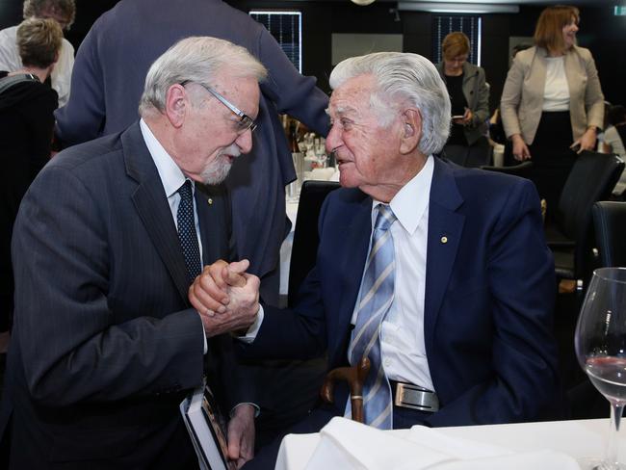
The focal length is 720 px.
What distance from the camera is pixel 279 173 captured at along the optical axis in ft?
8.25

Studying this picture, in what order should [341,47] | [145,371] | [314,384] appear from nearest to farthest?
[145,371] → [314,384] → [341,47]

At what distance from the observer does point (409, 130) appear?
174 cm

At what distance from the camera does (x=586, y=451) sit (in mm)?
1070

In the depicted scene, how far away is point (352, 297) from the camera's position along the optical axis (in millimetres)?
1783

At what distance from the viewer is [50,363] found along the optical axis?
54.8 inches

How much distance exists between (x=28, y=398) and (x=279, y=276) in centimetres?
126

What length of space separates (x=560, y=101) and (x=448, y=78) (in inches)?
76.6

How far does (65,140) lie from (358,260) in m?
1.40

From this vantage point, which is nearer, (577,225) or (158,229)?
(158,229)

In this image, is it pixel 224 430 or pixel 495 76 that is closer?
pixel 224 430

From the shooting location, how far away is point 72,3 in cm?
431

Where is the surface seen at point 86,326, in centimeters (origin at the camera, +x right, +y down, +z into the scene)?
(-44, 18, 141)

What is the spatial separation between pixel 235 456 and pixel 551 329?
822 mm

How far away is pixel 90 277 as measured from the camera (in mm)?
1437

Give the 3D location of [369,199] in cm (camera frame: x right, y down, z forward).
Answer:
(15, -9, 191)

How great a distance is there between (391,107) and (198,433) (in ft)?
2.83

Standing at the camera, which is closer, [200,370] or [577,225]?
[200,370]

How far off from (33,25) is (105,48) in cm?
176

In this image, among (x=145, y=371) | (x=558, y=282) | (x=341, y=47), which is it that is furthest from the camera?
(x=341, y=47)

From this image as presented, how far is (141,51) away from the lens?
2.36m

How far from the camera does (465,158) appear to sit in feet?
21.4

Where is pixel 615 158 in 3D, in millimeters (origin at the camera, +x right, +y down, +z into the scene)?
(1338, -338, 3188)
